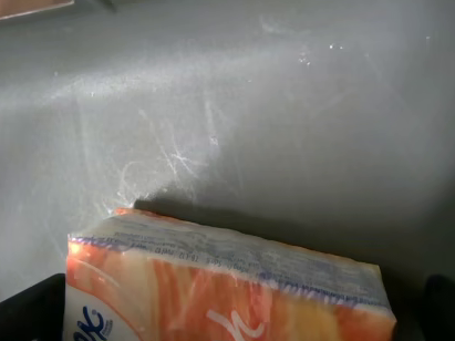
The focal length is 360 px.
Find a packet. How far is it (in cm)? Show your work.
Location: (192, 295)
Edge pixels: (66, 288), (383, 288)
Span in the image = 383 - 66 = 317 px
Real span ≈ 6.9 cm
Distance = focal length * real span / span in the image = 360 * 6.9 / 317 = 7.8 cm
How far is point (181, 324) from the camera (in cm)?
7.4
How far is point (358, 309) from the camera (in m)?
0.07
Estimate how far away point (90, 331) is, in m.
0.08
